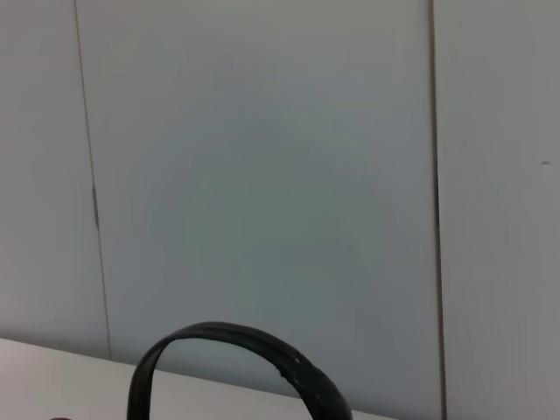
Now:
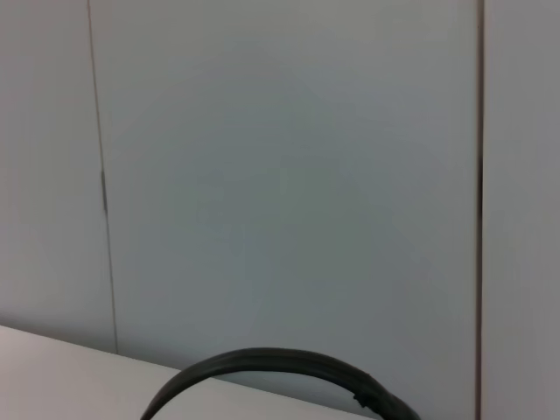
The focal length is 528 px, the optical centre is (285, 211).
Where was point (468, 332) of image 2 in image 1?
[433, 327]
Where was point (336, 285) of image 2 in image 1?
[313, 288]
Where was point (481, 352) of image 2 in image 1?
[445, 344]
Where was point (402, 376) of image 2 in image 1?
[375, 370]
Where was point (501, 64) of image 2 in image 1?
[452, 83]
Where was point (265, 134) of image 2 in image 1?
[244, 149]
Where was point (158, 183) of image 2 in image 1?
[146, 197]
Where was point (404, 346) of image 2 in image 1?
[377, 341]
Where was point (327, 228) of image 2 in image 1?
[304, 235]
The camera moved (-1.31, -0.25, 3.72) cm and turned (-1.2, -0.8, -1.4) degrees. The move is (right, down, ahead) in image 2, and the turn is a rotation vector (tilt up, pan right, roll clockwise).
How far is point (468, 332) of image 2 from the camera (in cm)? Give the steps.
Match in image 1: (433, 327)
Lens distortion: small
With the camera's turn undone = (433, 327) rotated by (1.2, 0.8, 1.4) degrees = (438, 320)
Disparity in x = 438 - 468 = -30 px
Pixels from centre = 438 - 285 = 153 px
Depth = (focal length * move right - pixels from centre * move ahead) / disparity = (528 * (-1.31) - 153 * 3.72) / (-30) = (-691.68 - 569.16) / (-30) = -1260.84 / (-30) = 42.0 cm
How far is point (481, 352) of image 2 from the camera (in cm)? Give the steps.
Match in image 1: (445, 344)
Lens distortion: small
With the camera's turn undone = (445, 344) rotated by (1.2, 0.8, 1.4) degrees = (449, 337)
Disparity in x = 449 - 481 = -32 px
Pixels from centre = 449 - 285 = 164 px
Depth = (focal length * move right - pixels from centre * move ahead) / disparity = (528 * (-1.31) - 164 * 3.72) / (-32) = (-691.68 - 610.08) / (-32) = -1301.76 / (-32) = 40.7 cm
